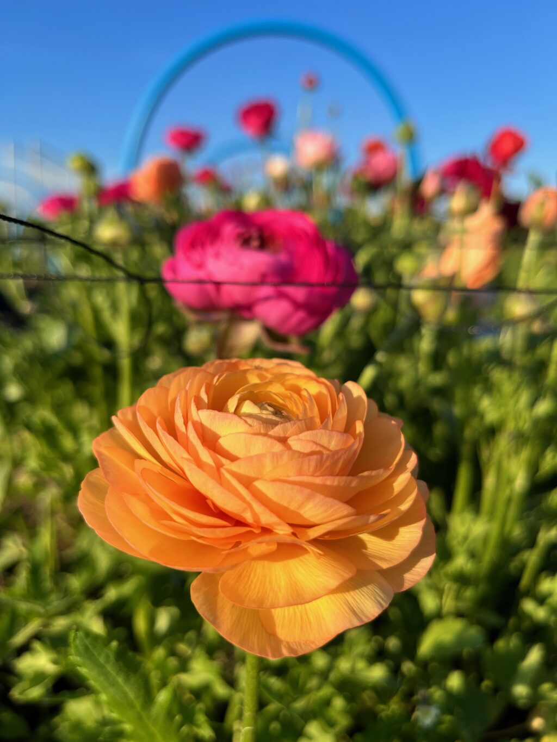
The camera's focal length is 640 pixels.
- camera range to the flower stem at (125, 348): 15 inches.
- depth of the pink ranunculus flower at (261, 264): 11 inches.
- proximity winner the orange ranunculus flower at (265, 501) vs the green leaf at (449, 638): The orange ranunculus flower.
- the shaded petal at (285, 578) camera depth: 7 inches.
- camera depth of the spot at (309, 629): 7 inches.
